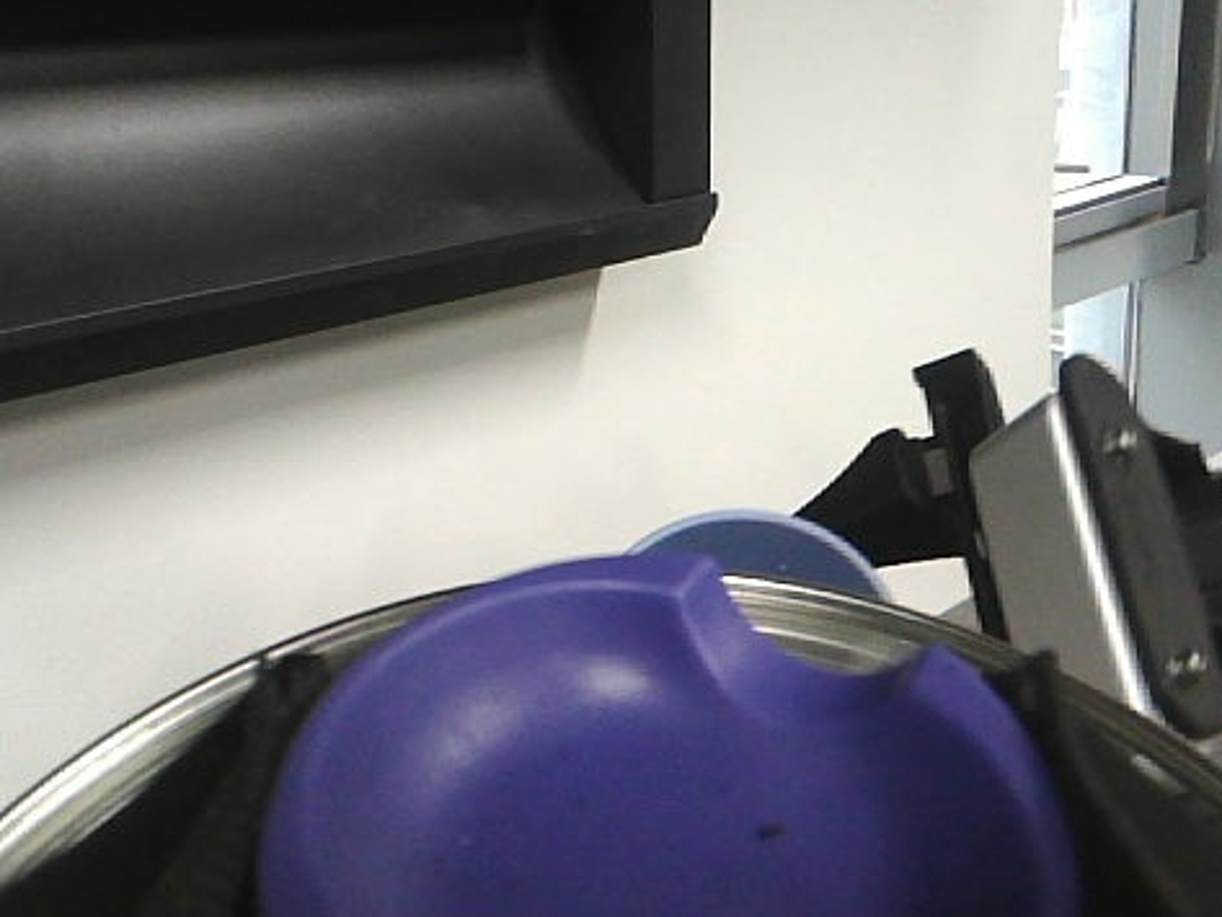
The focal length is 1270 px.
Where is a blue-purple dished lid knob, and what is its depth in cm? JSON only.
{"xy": [585, 827], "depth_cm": 8.6}
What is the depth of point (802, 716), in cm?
9.1
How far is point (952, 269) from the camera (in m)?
0.786
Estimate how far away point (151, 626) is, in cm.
48.2
